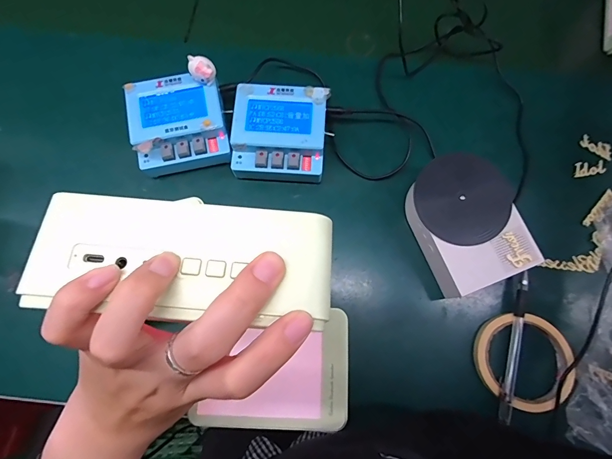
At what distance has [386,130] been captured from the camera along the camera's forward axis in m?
0.410

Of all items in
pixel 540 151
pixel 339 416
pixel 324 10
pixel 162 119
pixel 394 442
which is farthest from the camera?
pixel 324 10

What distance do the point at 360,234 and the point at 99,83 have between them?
15.34 inches

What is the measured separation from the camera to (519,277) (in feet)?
1.191

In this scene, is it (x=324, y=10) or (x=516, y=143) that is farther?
(x=324, y=10)

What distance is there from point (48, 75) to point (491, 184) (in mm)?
555

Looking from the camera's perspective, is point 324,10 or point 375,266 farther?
point 324,10

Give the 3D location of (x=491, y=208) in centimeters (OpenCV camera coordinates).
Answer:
(19.1, -2.2, 35.2)

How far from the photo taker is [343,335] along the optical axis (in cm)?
31.4

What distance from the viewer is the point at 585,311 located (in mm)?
380

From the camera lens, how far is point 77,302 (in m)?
0.138

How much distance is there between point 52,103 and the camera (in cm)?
43.9

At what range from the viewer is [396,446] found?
33.3 centimetres

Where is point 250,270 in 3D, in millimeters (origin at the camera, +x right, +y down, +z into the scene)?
(-23, 17, 143)

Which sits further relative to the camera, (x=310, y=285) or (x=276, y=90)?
(x=276, y=90)

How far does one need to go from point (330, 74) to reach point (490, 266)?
0.983 feet

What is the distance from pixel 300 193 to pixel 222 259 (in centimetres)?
25.8

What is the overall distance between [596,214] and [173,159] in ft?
1.582

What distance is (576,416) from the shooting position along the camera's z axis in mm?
332

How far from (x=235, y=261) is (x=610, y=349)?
408mm

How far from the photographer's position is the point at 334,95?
17.04 inches

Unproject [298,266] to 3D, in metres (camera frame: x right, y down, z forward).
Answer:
(-0.004, 0.017, 0.155)

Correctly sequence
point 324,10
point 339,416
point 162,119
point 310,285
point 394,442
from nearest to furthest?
point 310,285 → point 339,416 → point 394,442 → point 162,119 → point 324,10
